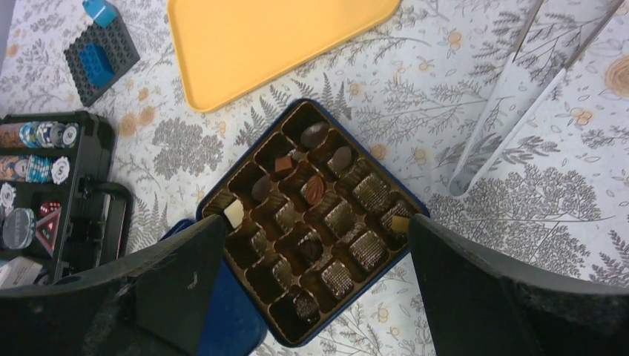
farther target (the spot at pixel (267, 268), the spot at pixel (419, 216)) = The spot at pixel (267, 268)
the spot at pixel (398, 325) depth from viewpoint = 0.317m
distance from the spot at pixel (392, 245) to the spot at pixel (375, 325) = 0.096m
